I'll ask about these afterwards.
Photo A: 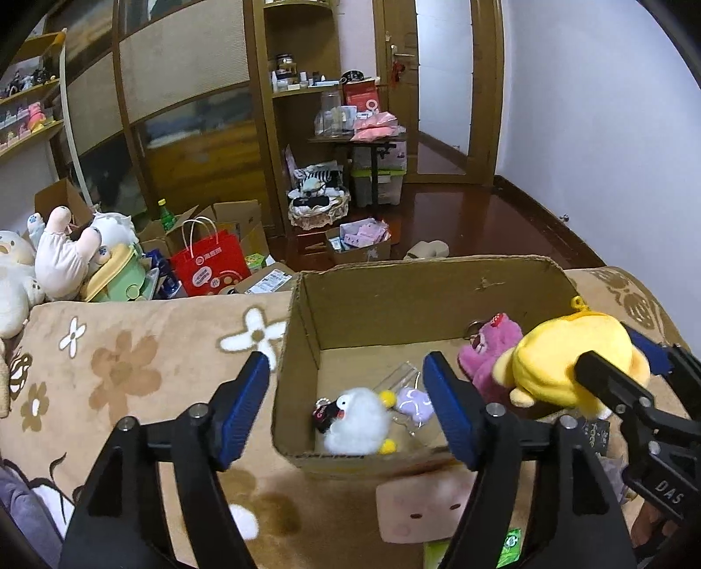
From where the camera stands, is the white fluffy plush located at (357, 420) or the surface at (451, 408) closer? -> The surface at (451, 408).
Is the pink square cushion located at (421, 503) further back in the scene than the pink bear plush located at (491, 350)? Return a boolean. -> False
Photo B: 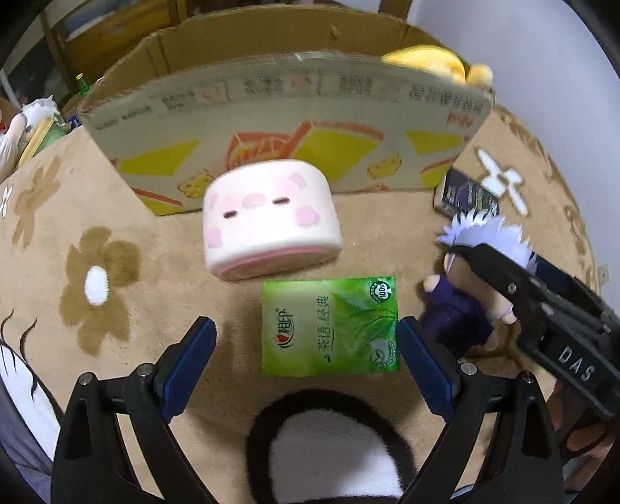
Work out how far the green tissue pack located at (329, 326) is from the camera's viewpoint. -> 4.5 in.
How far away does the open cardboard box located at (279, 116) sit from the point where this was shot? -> 4.1 in.
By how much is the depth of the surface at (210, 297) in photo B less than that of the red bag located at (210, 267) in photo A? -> 25.5 in.
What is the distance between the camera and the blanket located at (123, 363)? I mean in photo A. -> 10.7 in.
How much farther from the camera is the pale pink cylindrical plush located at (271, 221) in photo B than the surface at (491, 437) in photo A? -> 1.9 in.
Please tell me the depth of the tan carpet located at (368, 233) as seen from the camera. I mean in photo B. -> 6.7 in.
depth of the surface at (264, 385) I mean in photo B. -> 5.1 in.
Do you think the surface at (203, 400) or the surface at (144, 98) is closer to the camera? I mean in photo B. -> The surface at (144, 98).
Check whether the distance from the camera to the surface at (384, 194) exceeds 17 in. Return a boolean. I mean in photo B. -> False
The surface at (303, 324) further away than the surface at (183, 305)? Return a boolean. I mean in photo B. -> False
